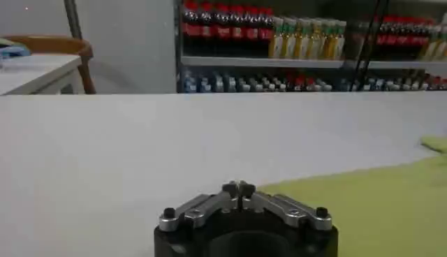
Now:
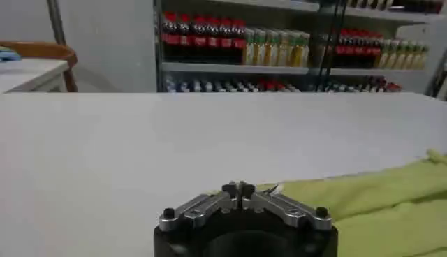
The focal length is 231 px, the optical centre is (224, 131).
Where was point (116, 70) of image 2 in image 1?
[133, 65]
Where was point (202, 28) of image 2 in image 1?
[225, 18]
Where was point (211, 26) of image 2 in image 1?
[236, 15]
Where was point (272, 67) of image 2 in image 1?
[302, 60]
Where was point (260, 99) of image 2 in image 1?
[310, 102]
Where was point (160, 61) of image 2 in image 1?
[180, 54]
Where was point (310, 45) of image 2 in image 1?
[346, 35]
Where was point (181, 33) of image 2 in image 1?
[202, 23]
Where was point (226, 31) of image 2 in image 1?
[252, 20]
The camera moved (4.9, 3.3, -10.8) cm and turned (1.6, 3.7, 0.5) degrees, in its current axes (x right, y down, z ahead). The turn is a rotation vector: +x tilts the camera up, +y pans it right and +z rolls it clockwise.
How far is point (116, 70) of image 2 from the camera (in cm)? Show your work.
In image 1: (133, 65)
Lens distortion: small
Without the rotation = (133, 65) rotated by (-1.6, -3.7, -0.5) degrees = (116, 71)
Shift in y = 71 - 70 = 1 px, too small to triangulate
Estimated depth: about 170.6 cm
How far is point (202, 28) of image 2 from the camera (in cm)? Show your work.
In image 1: (225, 18)
Lens distortion: small
Without the rotation = (225, 18) rotated by (-1.6, -3.7, -0.5) degrees = (209, 26)
Shift in x = 209 - 202 = 7 px, too small to triangulate
Estimated depth: about 121.9 cm
